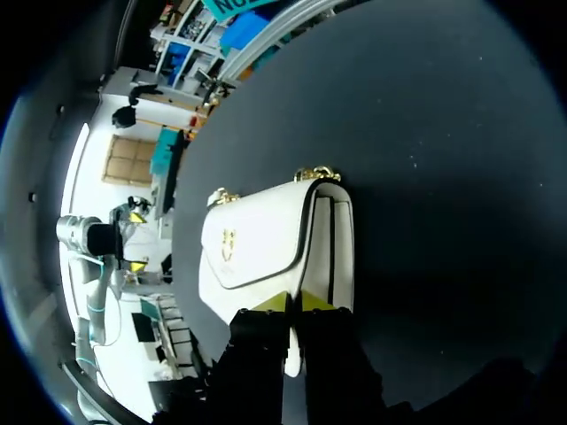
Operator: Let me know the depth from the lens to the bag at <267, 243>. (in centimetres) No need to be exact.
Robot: Somewhere near 13 cm.
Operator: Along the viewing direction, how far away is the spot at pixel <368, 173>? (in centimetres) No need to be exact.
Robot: It's about 14 cm away.
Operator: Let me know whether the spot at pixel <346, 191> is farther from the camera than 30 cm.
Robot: No
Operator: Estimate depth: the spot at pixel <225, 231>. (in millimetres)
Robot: Close to 177 mm.
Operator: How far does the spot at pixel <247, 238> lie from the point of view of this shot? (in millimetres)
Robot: 146 mm.
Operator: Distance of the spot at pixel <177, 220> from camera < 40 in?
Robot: Yes
